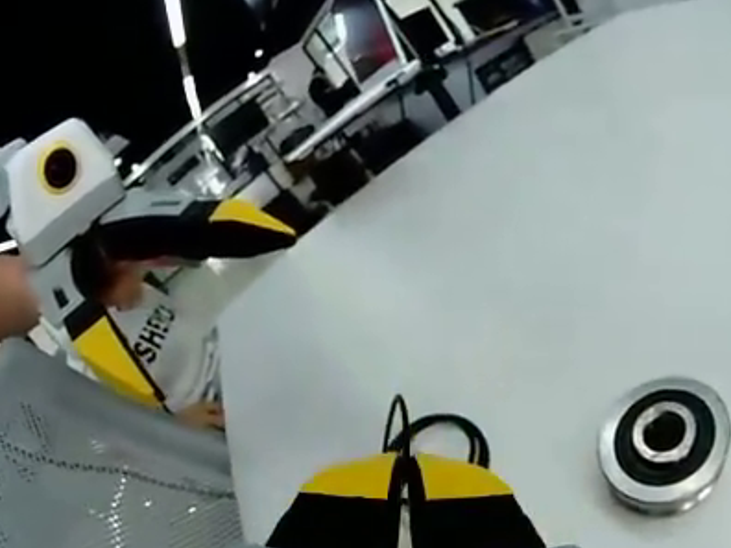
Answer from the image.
Q1. Could you estimate how far the bare metal wheel seen at [665, 441] is from the camera?
a) 3.7 cm
b) 15.2 cm
c) 7.5 cm
d) 1.8 cm
A1. c) 7.5 cm

Q2. the depth at pixel [436, 91]?
a) 63.6 cm
b) 35.1 cm
A2. a) 63.6 cm

Q3. What's the depth to pixel [626, 347]?
a) 18.7 cm
b) 8.1 cm
c) 12.3 cm
A3. c) 12.3 cm

Q4. How much farther from the viewer is pixel [538, 259] than pixel [641, 329]?
a) 5.1 cm
b) 10.5 cm
c) 3.6 cm
d) 7.3 cm
A4. d) 7.3 cm

Q5. Estimate the real-world distance between the bare metal wheel seen at [665, 441] and pixel [386, 351].
a) 8.9 cm
b) 2.8 cm
c) 5.0 cm
d) 15.9 cm
A5. d) 15.9 cm

Q6. Measure the straight-line distance from pixel [626, 347] to pixel [551, 449].
a) 4.9 cm
b) 3.2 cm
A6. a) 4.9 cm

